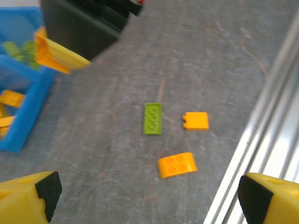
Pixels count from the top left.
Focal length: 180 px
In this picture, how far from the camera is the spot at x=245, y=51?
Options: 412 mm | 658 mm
412 mm
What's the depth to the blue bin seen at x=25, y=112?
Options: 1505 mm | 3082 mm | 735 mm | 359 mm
359 mm
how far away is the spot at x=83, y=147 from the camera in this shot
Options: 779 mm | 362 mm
362 mm
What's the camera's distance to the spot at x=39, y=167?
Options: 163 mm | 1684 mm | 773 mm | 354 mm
354 mm
